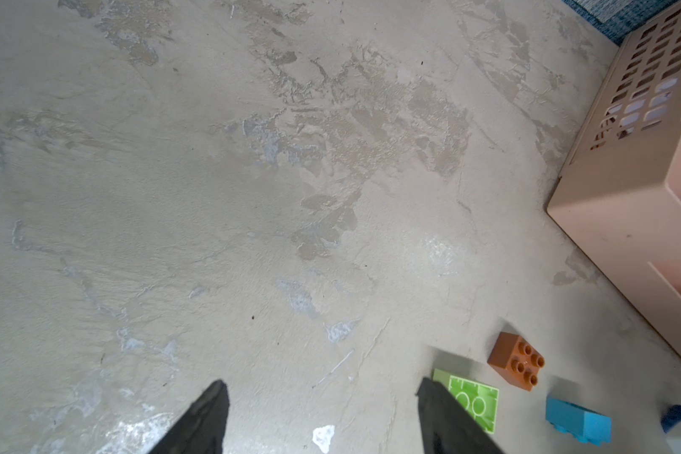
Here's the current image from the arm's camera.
Operator: Tool tip moves 30 millimetres along its heading. Still short of the green brick seen at (476, 396) afterwards?
Robot: yes
Operator: How far do I need to slide sideways to line up with the green brick seen at (476, 396)? No need to be exact. Say it as you would aloud.
Robot: one hundred twelve millimetres right
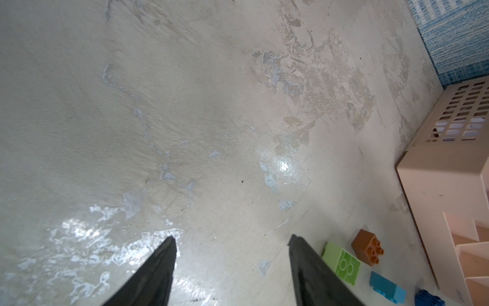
Operator: Tool tip moves 140 millimetres along its heading. Still short of the green brick seen at (340, 260) afterwards?
Robot: no
Operator: How far do I need to slide sideways to line up with the green brick seen at (340, 260)? No need to be exact. Say it as you would aloud.
Robot: one hundred twenty-nine millimetres right
